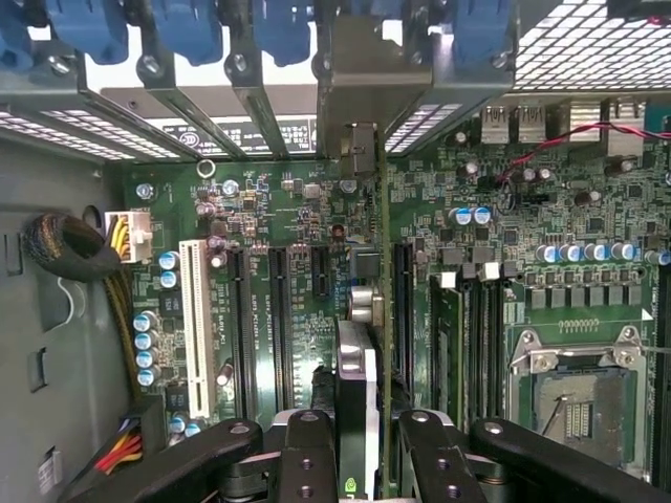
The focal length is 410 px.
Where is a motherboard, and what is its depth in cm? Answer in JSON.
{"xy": [525, 278], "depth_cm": 21.4}
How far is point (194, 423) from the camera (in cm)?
20.7
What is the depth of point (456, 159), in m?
0.21
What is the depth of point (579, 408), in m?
0.22
